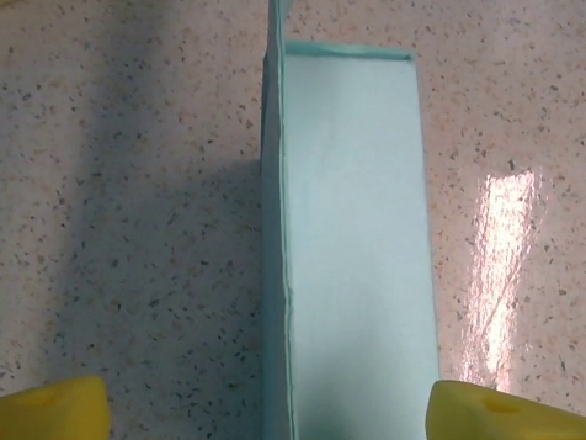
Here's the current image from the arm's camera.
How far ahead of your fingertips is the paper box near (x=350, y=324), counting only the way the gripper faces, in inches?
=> about 1.1 inches
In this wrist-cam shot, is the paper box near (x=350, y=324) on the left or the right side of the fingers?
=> right
